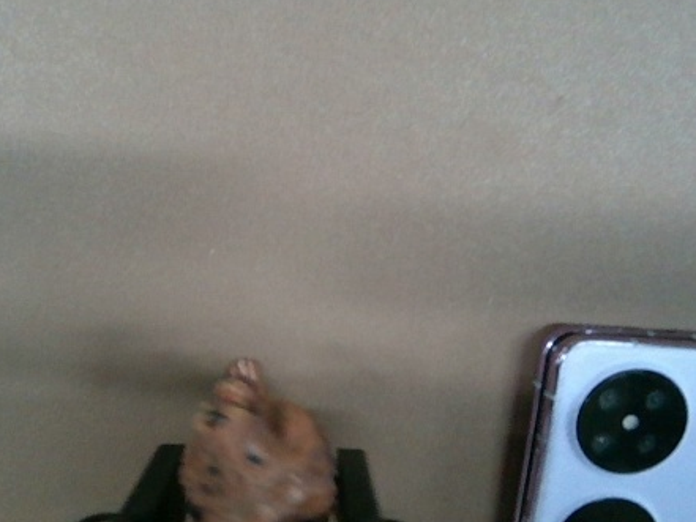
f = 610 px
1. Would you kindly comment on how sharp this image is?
The image is rather soft and grainy, with fine details looking blurred.
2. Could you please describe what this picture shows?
The picture shows a plain beige surface with a reddish-brown, figurine-like object between two black gripper fingers at the bottom and part of a pale smartphone at the lower right.
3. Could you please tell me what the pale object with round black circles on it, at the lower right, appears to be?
It appears to be a smartphone lying with its rear cameras facing up.
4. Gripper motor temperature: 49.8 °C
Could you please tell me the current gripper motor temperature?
The gripper motor temperature is 49.8 °C.
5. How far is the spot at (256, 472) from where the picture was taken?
11.6cm
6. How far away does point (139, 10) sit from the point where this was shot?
15.6cm
